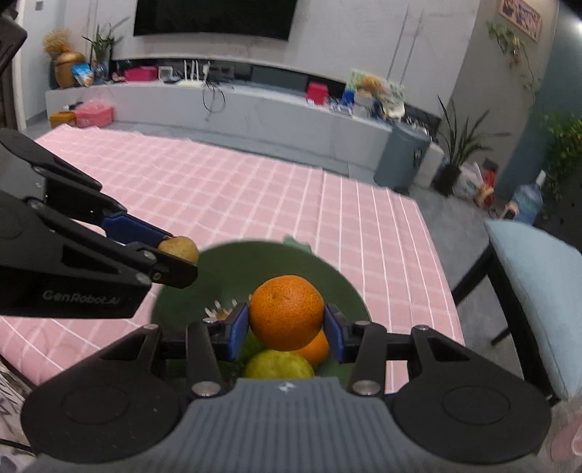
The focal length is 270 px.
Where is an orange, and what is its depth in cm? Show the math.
Location: (286, 307)
Edges: (285, 351), (287, 275)
Size in the image = √((287 − 285)² + (351 − 275)²) = 76 px
True size ≈ 4.2 cm
Depth = focal length × true size ÷ size in the image = 270 × 4.2 ÷ 76 = 14.9 cm
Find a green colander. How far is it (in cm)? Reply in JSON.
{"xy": [231, 270], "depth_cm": 29.1}
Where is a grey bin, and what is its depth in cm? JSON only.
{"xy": [407, 145], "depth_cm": 134.0}
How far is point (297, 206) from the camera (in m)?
0.498
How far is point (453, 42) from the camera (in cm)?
121.1
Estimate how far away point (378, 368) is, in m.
0.066
